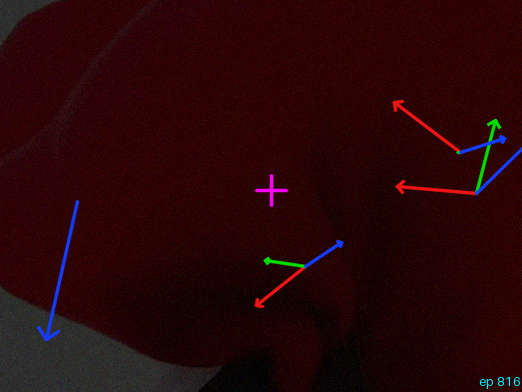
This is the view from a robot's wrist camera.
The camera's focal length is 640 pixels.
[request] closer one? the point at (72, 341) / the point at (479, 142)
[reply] point at (479, 142)
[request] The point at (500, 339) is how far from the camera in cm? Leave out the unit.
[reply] 13.2
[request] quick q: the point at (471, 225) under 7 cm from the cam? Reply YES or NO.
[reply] NO
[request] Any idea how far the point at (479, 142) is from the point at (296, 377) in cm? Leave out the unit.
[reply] 6.1
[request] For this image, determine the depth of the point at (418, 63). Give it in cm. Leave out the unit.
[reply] 12.4
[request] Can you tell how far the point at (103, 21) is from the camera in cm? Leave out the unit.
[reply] 13.3
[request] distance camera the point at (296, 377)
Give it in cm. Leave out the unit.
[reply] 10.4
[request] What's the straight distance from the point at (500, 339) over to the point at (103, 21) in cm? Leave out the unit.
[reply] 10.4
